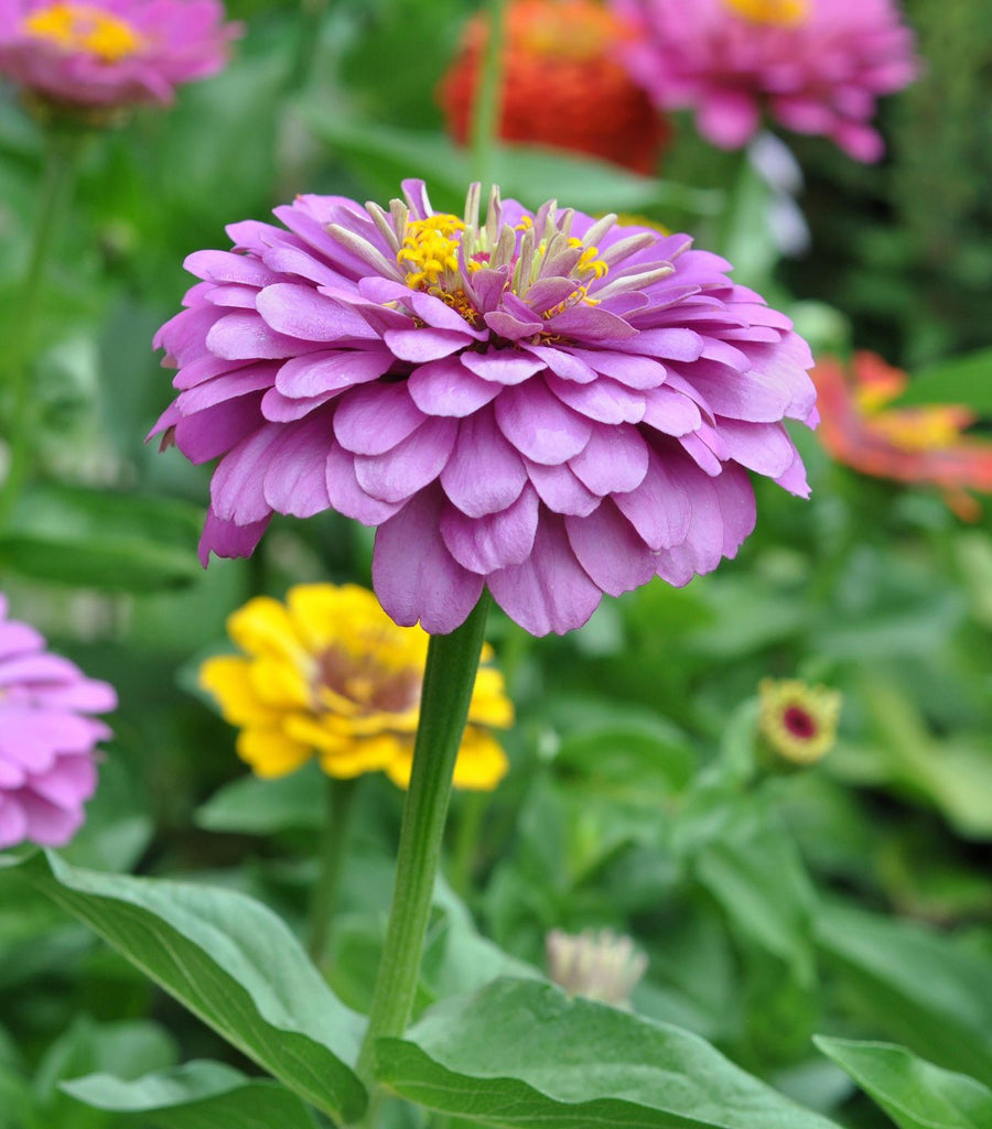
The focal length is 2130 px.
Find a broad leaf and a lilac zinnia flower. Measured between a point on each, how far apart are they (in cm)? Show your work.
Broad leaf: pixel (763, 887), depth: about 41.8 cm
Lilac zinnia flower: pixel (485, 398), depth: about 25.7 cm
Difference in the image plane: about 9.9 cm
Depth difference = 41.8 - 25.7 = 16.1 cm
Straight-line distance = sqrt(difference in the image plane^2 + depth difference^2) = sqrt(9.9^2 + 16.1^2) = 18.9 cm
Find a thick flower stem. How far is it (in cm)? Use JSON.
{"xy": [422, 825], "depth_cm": 28.9}
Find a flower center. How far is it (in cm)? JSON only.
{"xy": [494, 251], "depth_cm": 27.7}
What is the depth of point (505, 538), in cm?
25.6
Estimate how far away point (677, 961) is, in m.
0.448
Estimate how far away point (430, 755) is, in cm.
28.6
